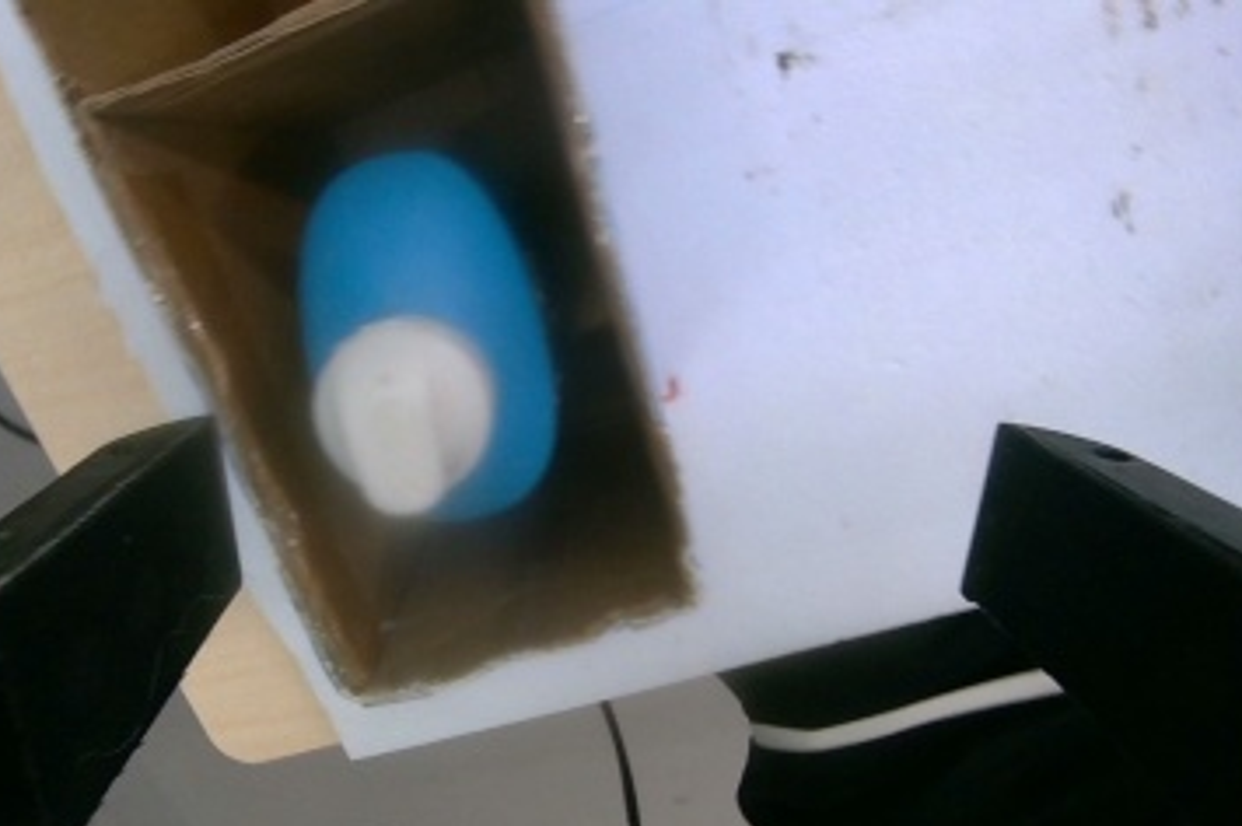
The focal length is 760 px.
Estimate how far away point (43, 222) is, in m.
0.351
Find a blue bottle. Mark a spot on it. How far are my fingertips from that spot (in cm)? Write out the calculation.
Where the fingertips would meet: pixel (586, 471), depth ≈ 11.4 cm
Blue bottle: pixel (428, 330), depth ≈ 13.8 cm
Ahead = object depth - fingertip depth = 13.8 - 11.4 = 2.4 cm
Right of the fingertips ≈ -2.7 cm
Down from the fingertips ≈ -2.4 cm
Distance = sqrt(ahead^2 + right^2 + down^2) = sqrt(2.4^2 + (-2.7)^2 + (-2.4)^2) = 4.3 cm
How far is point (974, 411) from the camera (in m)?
0.326
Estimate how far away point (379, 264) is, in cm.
15.5
